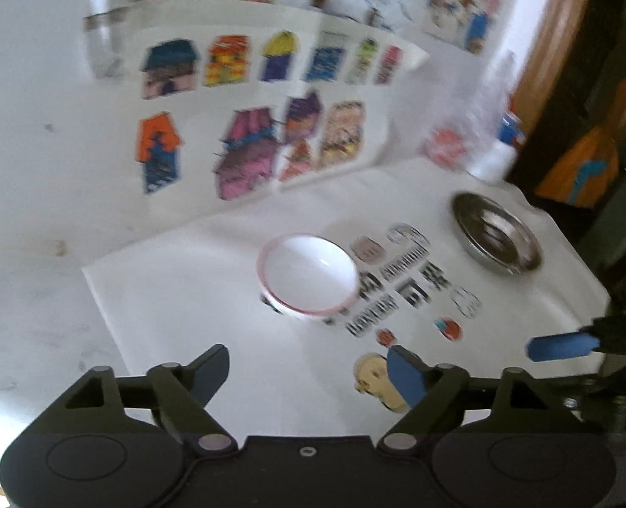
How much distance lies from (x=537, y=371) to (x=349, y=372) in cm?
24.5

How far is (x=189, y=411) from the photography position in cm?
6.6

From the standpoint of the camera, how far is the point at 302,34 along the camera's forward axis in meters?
0.255

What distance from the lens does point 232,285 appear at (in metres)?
0.290

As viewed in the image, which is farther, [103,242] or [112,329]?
[103,242]

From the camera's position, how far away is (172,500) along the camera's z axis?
0.039m

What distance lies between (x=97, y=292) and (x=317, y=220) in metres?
0.257

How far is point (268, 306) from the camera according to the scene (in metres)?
0.283

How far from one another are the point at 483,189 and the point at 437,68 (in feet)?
0.848

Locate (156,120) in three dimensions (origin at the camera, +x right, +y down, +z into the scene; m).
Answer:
(-0.132, -0.117, 0.230)

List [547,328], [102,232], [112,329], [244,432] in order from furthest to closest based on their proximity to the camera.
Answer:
[547,328] → [102,232] → [112,329] → [244,432]

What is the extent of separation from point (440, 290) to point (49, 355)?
0.417m

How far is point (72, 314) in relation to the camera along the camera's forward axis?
0.234 m

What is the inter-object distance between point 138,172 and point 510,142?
0.621 m

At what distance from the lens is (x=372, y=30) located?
30.2 centimetres

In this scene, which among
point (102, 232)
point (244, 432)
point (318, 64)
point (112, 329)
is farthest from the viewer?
point (318, 64)

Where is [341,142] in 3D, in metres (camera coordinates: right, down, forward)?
(0.038, -0.152, 0.413)

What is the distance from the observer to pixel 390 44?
13.18 inches

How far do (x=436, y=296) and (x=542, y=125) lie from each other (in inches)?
24.60

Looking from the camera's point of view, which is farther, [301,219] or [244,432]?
[301,219]

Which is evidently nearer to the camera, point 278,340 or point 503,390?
point 503,390

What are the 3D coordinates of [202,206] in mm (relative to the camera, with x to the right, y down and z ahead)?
(-122, -54, 335)

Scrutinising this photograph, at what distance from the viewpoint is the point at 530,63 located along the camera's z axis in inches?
18.18
